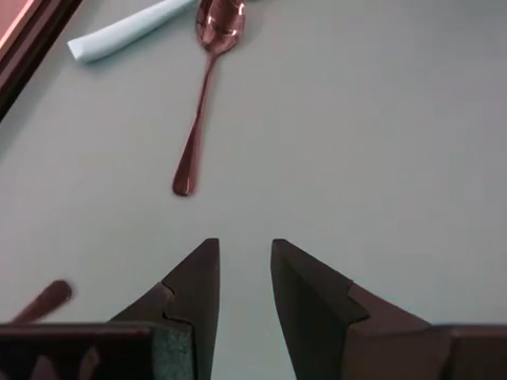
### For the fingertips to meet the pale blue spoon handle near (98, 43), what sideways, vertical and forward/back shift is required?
101 millimeters to the left, 74 millimeters up, 190 millimeters forward

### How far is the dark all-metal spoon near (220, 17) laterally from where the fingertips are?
7 millimeters to the left

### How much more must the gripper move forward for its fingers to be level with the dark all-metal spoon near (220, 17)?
about 201 millimeters

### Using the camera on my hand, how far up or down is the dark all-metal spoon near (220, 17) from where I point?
94 millimeters up

